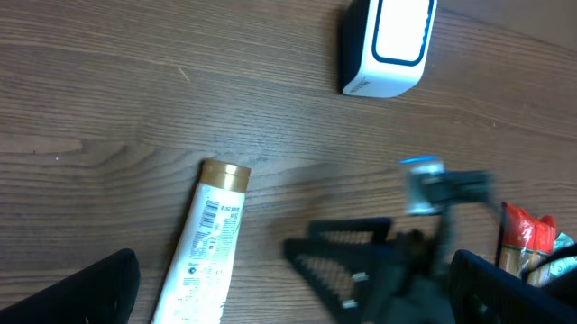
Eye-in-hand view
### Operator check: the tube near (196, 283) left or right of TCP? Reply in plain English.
Should be left.

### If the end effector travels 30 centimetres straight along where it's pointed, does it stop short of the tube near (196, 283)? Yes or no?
No.

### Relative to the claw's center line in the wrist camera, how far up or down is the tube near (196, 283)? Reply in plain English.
About 15.8 centimetres down.

